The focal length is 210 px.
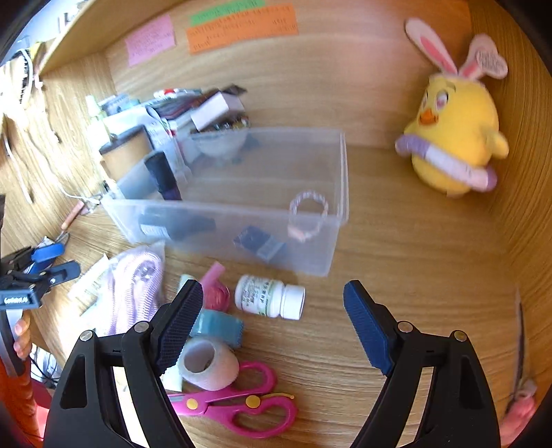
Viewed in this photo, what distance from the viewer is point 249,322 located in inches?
6.35

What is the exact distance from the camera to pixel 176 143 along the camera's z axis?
29.7 cm

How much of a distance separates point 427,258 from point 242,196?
236 mm

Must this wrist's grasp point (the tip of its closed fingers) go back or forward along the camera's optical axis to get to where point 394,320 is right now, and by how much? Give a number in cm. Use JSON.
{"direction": "back", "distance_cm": 5.8}

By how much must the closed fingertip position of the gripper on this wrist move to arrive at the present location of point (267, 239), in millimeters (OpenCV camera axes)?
(-5, -28, 34)

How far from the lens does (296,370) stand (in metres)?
0.129

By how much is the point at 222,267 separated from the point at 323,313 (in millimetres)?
88

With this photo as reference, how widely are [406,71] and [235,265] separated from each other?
39.2cm

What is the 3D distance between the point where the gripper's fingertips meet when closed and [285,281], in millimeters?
58

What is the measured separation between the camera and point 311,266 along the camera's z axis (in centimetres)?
17.6

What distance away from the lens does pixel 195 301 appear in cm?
9.8

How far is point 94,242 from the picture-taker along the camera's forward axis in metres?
0.259

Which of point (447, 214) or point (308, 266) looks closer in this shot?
point (308, 266)

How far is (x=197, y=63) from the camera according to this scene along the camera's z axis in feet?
0.996

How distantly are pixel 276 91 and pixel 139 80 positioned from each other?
337 millimetres

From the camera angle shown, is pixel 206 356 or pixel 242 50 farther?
pixel 242 50

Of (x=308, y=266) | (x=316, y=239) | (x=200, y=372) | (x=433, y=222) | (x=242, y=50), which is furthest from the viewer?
(x=242, y=50)

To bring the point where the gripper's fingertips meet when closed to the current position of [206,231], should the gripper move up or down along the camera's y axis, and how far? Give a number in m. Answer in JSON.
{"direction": "up", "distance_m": 0.034}

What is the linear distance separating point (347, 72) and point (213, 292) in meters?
0.368

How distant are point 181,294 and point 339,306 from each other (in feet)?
0.407

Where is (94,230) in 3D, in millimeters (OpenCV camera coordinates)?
(-317, 2, 284)

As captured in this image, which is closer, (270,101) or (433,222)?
(433,222)

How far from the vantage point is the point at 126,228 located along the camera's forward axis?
0.223m

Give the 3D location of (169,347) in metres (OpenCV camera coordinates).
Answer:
(-0.040, 0.046, 0.067)

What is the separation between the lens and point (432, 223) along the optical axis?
0.203 metres

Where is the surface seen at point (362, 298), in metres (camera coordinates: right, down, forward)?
(0.042, 0.032, 0.089)

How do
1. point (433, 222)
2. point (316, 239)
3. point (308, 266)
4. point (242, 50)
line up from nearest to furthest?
point (316, 239), point (308, 266), point (433, 222), point (242, 50)
